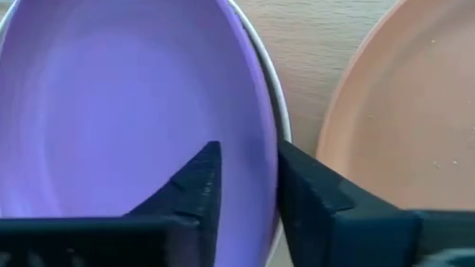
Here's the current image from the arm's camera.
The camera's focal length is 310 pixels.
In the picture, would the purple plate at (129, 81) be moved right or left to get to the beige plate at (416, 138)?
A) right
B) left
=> A)
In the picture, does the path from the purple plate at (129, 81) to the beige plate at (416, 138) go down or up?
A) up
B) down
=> B)
